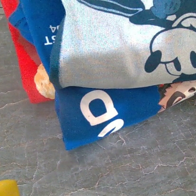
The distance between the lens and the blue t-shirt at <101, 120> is six inches.
